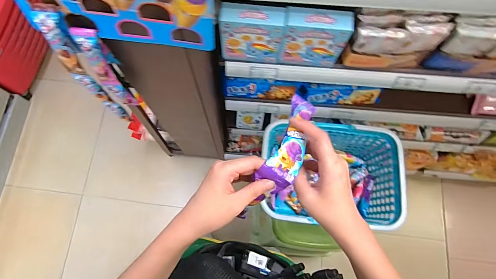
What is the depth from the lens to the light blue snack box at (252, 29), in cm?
61.5
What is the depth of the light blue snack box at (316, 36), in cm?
60.8
